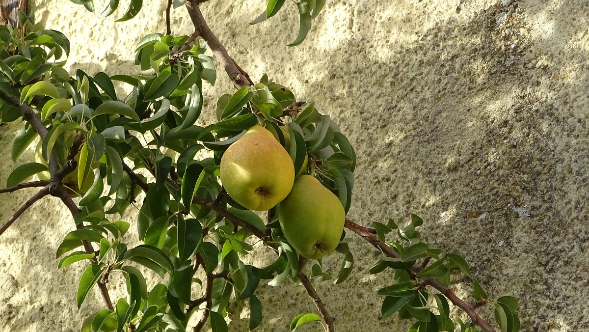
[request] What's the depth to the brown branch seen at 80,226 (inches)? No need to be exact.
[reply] 36in
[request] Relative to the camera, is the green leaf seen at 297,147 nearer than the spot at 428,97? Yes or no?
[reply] yes
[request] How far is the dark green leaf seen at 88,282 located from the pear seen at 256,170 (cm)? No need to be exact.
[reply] 23cm
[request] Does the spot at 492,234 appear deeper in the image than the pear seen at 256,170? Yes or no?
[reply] yes
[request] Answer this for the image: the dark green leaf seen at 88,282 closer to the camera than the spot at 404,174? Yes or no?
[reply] yes
